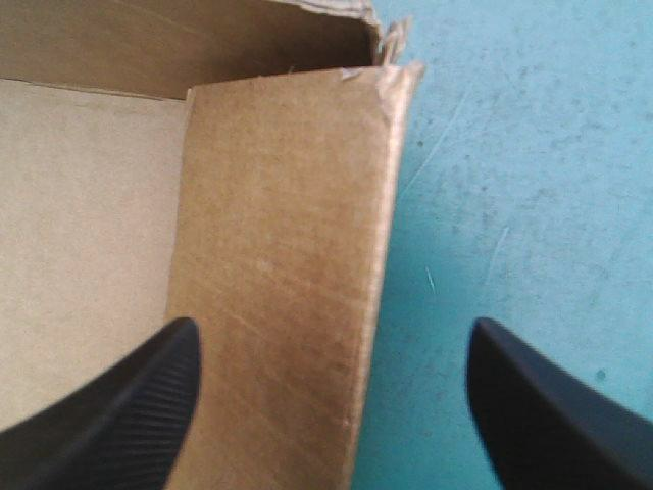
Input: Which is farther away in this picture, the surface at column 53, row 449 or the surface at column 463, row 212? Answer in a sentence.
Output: The surface at column 463, row 212 is deeper.
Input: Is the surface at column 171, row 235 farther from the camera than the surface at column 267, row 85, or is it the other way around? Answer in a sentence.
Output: The surface at column 171, row 235 lies farther out.
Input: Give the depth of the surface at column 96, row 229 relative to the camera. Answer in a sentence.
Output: It's roughly 9.0 inches from the lens.
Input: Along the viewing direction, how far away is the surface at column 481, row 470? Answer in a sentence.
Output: I'd estimate 8.3 inches.
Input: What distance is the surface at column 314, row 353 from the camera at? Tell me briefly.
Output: 4.5 inches.
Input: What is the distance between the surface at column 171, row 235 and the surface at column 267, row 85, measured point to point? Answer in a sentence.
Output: It comes to 4.5 inches.
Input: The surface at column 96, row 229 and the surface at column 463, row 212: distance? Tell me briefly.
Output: Looks like 6.3 inches.
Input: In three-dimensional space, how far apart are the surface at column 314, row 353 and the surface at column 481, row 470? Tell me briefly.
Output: Best guess: 5.4 inches.
